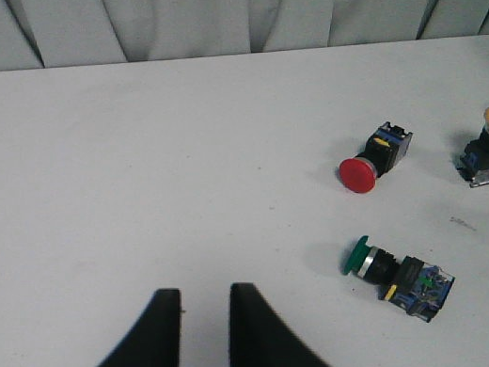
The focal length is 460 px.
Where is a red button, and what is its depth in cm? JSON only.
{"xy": [358, 175], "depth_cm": 44.5}
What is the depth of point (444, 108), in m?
0.551
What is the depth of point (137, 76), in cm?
60.8
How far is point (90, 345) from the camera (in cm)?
37.9
